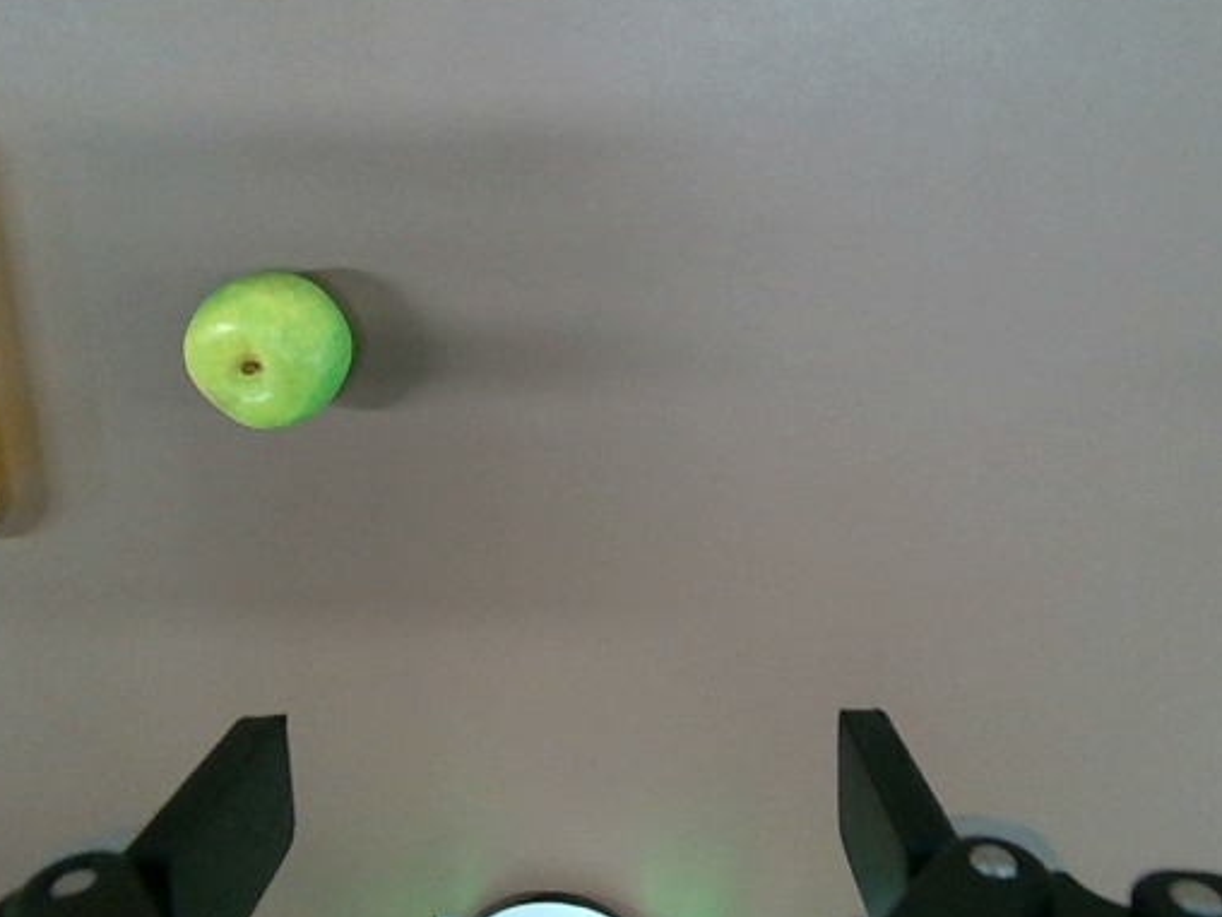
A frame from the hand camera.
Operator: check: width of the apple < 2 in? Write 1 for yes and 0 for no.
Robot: 0
